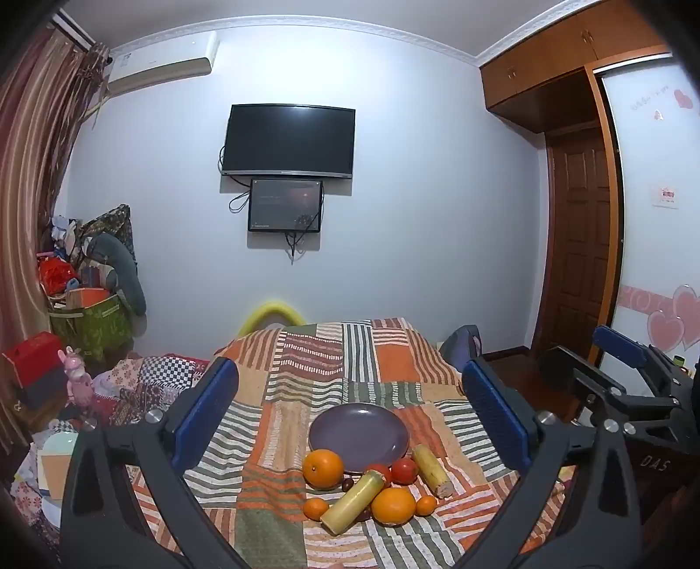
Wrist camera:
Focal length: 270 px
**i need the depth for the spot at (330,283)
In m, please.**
1.57 m, roughly.

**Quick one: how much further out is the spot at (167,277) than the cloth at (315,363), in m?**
My estimate is 0.62 m.

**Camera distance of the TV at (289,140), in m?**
The depth is 1.30 m.

